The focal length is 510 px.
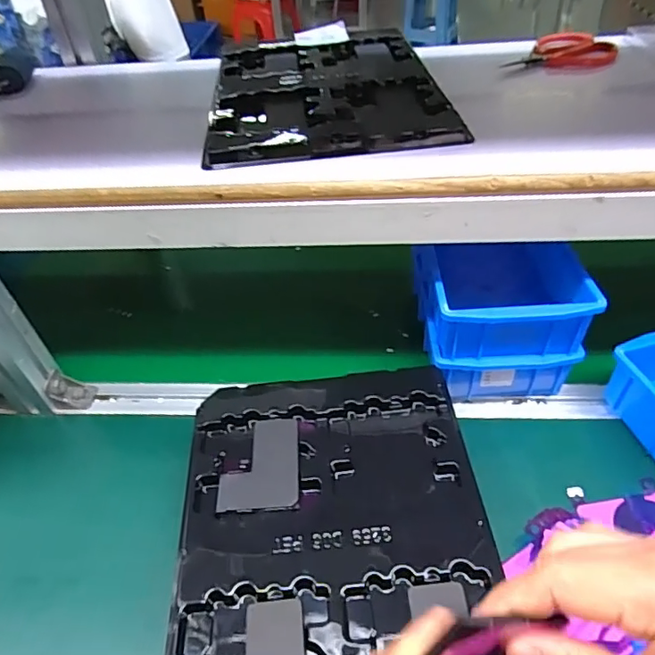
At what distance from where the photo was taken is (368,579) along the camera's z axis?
0.329 meters

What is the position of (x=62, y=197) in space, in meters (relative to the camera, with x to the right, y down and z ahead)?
(-0.204, -0.100, 0.396)

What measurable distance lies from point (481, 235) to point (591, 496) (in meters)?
0.238

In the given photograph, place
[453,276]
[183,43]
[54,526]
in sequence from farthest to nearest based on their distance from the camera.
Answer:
[183,43] > [453,276] > [54,526]

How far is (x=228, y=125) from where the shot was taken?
1.453 feet

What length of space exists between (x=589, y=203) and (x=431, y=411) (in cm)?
20.0

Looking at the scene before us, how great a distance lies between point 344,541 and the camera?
34.7 centimetres

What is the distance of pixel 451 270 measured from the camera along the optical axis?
56.0cm

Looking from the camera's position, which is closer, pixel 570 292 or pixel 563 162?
pixel 563 162

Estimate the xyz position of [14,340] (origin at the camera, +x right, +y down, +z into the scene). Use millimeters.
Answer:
(-285, 12, 468)

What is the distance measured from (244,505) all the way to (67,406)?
0.261 meters

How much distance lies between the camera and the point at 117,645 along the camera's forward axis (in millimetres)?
384

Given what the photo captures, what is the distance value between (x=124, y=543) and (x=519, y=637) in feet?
1.164

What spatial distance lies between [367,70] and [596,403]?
39.2 cm

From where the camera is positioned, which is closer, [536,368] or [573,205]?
[573,205]

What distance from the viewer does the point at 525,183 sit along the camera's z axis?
366mm

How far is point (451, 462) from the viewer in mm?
382

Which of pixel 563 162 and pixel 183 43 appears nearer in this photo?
pixel 563 162

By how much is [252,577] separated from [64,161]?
512mm

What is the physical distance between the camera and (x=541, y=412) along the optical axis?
501 millimetres

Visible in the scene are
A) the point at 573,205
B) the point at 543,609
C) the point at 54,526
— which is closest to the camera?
the point at 543,609

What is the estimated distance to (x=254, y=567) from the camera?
340mm

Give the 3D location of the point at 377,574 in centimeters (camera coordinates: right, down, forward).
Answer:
(3.2, 15.9, 33.1)
